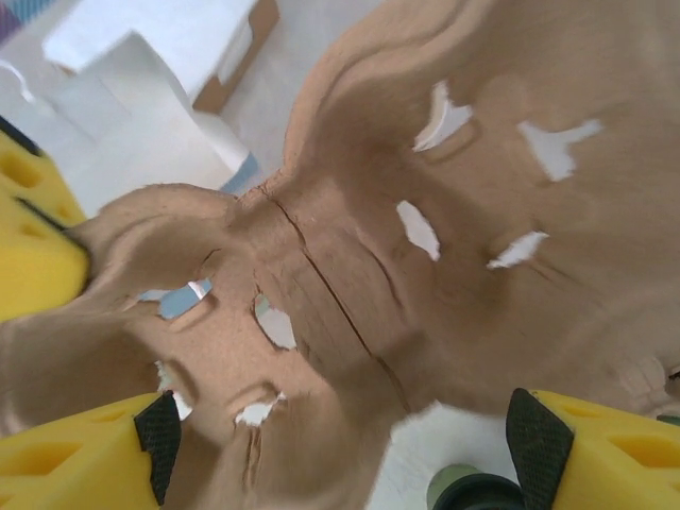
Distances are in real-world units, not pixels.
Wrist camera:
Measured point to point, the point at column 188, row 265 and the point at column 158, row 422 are 6.0 cm apart.
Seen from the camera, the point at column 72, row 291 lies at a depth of 10.8 cm.
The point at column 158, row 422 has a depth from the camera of 8.6 cm.
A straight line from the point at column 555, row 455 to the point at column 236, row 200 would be 8.9 cm long.
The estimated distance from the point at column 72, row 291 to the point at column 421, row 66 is 10.6 cm.
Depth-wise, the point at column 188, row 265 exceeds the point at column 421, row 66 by 3.3 cm.
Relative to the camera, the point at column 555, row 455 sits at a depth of 7.4 cm.
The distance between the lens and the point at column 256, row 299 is 15.2 cm.
